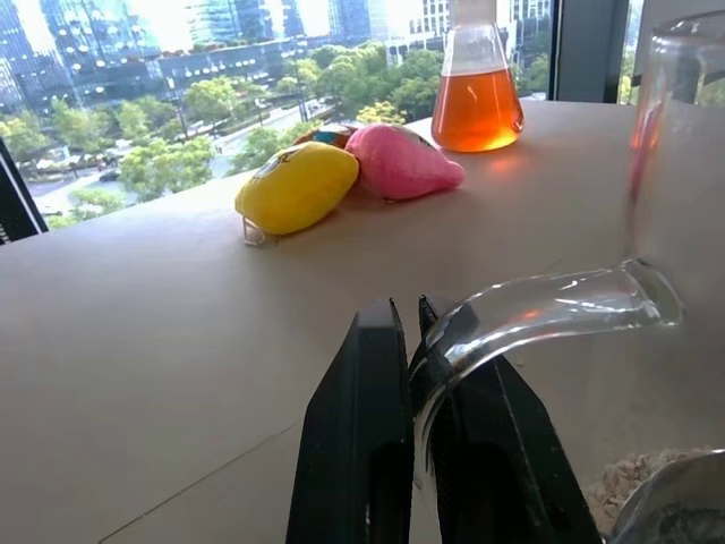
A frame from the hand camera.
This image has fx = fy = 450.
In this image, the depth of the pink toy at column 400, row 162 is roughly 36.0 cm.
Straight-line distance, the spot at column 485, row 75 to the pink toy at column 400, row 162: 16.8 cm.
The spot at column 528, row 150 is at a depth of 46.0 cm.
